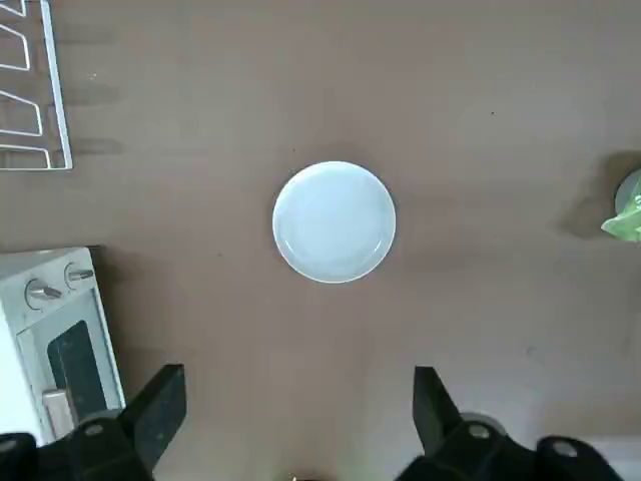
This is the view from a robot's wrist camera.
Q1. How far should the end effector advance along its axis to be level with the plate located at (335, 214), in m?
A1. It's 0.443 meters.

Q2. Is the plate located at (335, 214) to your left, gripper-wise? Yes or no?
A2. No.

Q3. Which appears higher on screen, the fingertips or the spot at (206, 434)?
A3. In the 2D image, the fingertips appear higher than the spot at (206, 434).

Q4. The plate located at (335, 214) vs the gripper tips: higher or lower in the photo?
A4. In the photo, the plate located at (335, 214) appears higher than the gripper tips.

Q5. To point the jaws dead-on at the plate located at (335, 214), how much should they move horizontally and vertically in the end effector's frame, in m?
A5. You'd move 0.020 meters to the right and 0.042 meters up.

